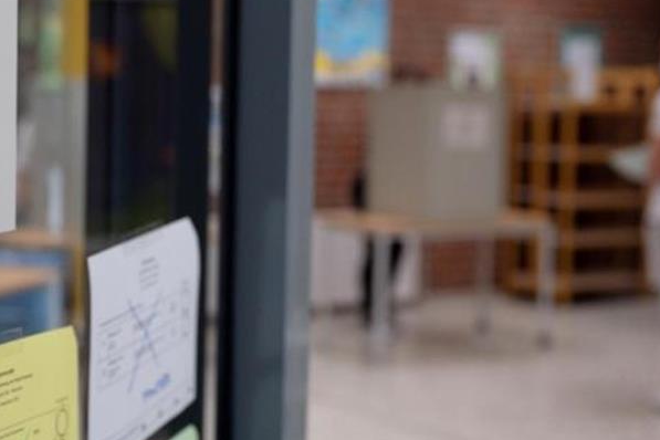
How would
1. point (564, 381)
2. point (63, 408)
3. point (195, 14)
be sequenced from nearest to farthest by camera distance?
point (63, 408) → point (195, 14) → point (564, 381)

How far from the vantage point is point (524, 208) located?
349 inches

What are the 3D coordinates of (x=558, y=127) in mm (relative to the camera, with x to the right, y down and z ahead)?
(1645, -669, 8829)

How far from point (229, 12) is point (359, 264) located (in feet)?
20.8

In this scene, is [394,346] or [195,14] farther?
[394,346]

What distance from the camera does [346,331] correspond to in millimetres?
7186

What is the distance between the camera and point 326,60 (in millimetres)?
8020

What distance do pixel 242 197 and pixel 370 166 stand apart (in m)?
5.39

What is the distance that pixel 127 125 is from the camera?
167 cm

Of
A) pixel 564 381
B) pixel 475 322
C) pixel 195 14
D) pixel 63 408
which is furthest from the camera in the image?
pixel 475 322

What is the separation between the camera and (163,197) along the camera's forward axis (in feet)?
4.48

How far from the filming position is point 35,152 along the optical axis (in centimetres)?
490

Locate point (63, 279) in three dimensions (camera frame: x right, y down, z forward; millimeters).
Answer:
(-854, 191, 3837)

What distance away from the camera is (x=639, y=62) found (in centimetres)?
980

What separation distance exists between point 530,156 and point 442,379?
3.32 meters

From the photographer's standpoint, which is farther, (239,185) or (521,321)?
(521,321)

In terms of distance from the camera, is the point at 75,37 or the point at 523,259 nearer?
the point at 75,37

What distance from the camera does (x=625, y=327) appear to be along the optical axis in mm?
7644

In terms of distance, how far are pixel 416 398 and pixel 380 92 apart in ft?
6.05

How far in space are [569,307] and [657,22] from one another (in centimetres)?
278

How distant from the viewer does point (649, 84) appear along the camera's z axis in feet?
29.0

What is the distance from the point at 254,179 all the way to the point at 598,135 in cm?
767

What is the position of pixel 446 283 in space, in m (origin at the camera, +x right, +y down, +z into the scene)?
(0.84, 0.46, 8.90)
